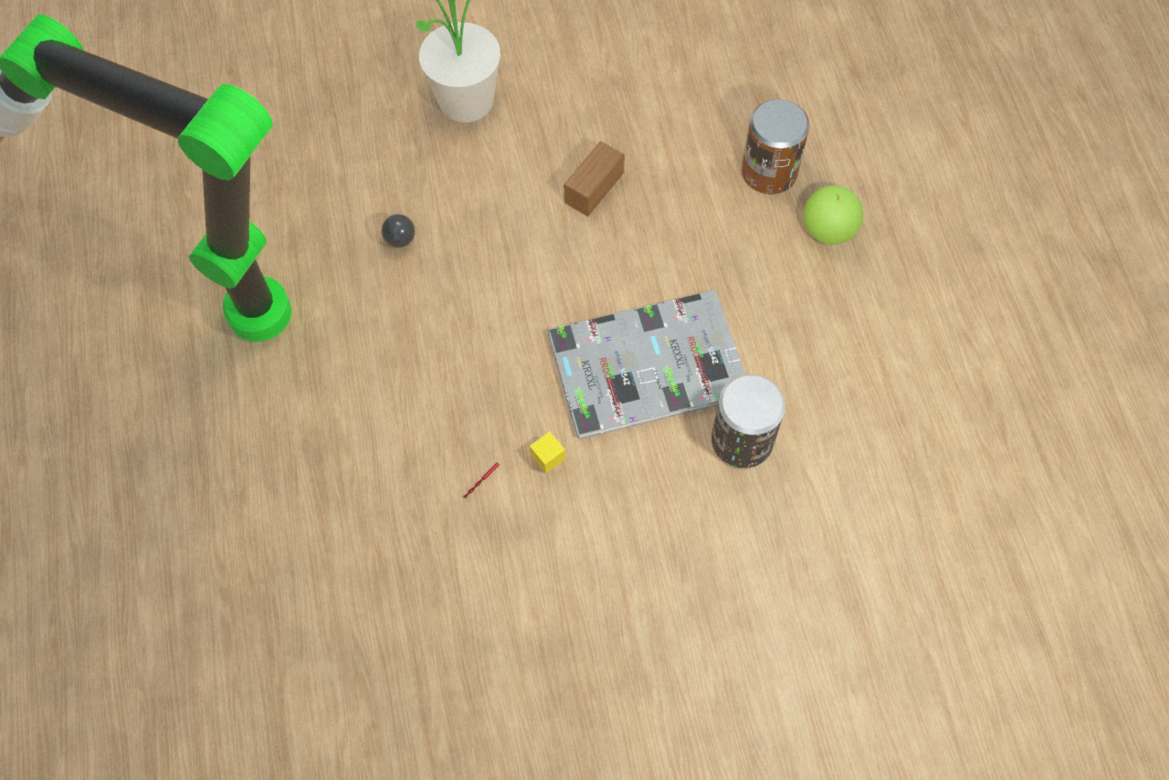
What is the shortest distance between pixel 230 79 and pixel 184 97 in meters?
0.577

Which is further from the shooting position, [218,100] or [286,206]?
[286,206]

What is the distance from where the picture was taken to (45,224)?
1.660 m

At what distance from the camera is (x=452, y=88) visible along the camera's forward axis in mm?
1635

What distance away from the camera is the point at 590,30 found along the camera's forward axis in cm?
178.8

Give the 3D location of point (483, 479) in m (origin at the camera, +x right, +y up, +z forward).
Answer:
(-0.118, -0.105, 1.502)

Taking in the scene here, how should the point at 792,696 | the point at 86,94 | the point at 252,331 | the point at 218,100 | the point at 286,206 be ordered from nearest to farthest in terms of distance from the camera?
1. the point at 218,100
2. the point at 86,94
3. the point at 792,696
4. the point at 252,331
5. the point at 286,206

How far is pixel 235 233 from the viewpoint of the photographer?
1365 mm

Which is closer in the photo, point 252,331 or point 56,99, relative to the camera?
point 252,331

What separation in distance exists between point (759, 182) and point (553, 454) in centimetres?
45.9

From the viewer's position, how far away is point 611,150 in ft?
5.411

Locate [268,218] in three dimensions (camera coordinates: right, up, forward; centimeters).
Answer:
(-41.0, 22.2, 166.1)

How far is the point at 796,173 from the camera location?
5.427 feet

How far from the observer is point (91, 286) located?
162.0 cm

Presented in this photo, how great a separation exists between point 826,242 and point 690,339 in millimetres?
217

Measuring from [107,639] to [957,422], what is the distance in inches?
39.84

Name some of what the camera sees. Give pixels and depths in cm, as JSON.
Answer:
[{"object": "can", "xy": [774, 146], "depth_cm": 157.4}]

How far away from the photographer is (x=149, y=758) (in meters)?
1.373
